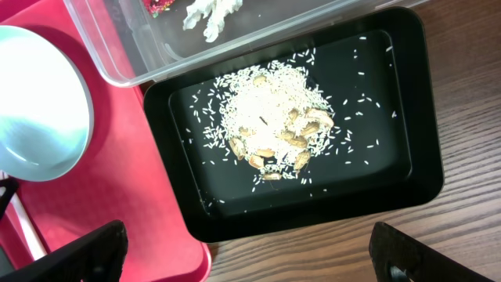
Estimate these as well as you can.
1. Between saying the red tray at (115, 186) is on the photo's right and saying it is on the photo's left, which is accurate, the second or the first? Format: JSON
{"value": "the second"}
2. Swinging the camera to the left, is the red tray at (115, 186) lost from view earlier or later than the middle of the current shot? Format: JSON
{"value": "later"}
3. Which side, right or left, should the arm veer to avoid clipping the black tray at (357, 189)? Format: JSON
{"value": "left"}
